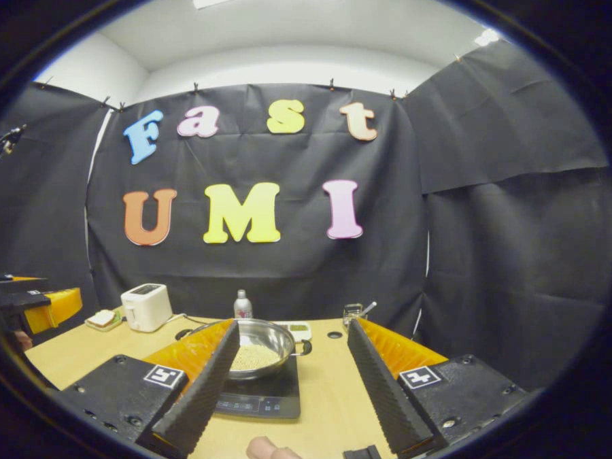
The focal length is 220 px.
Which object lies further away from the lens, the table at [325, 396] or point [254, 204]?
point [254, 204]
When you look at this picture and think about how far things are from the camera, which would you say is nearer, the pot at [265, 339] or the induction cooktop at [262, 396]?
the induction cooktop
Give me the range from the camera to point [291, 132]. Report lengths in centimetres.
107 cm
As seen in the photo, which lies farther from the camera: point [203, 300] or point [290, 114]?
point [290, 114]
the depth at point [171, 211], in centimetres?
93 cm
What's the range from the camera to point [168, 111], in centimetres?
97 cm
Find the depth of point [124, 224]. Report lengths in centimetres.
87 cm
